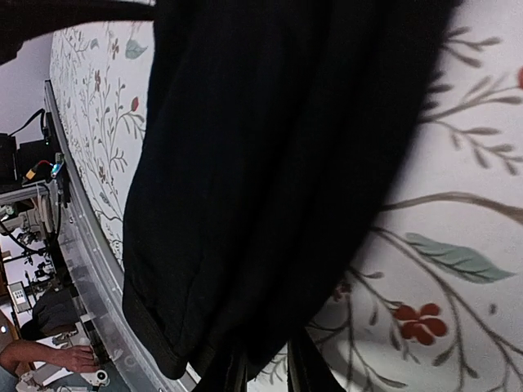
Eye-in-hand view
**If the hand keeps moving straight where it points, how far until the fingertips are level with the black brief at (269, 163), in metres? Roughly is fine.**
0.01 metres

